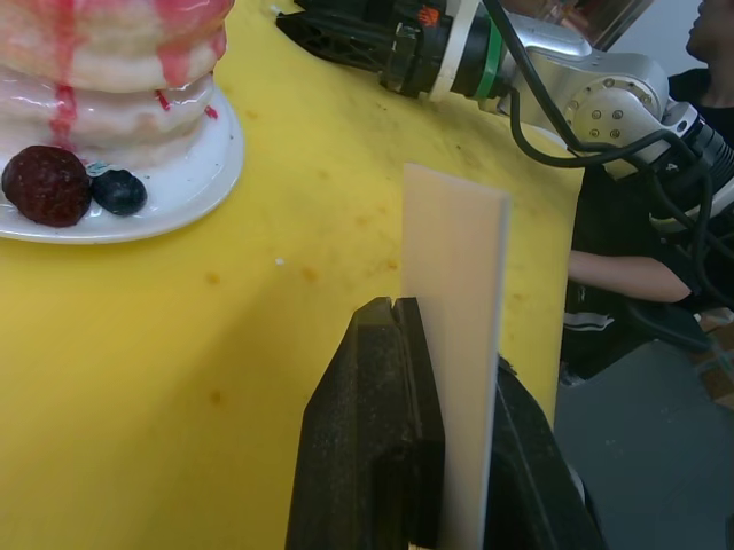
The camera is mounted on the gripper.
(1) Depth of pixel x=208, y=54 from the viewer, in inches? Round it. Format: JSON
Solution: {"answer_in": 5}
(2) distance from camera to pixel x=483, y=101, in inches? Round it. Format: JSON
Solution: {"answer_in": 11}
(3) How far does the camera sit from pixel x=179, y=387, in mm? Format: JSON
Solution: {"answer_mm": 109}
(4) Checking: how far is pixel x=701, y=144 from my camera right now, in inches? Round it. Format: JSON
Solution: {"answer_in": 11}
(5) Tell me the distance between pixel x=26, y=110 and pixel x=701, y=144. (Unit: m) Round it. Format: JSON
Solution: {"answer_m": 0.33}
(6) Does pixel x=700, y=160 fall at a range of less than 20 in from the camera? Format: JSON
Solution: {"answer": true}
